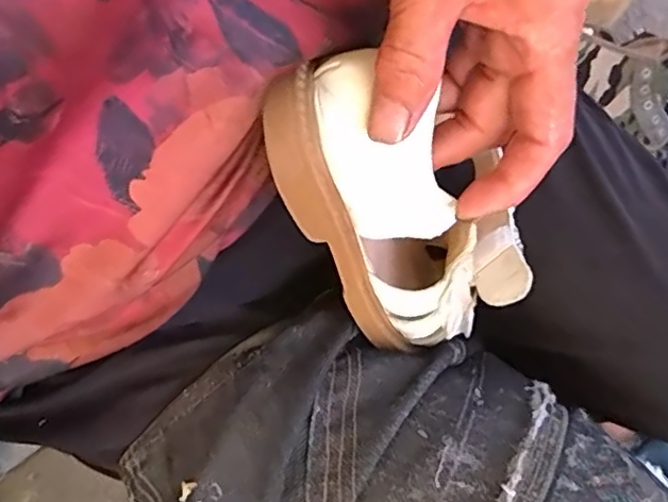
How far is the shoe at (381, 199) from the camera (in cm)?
24.9
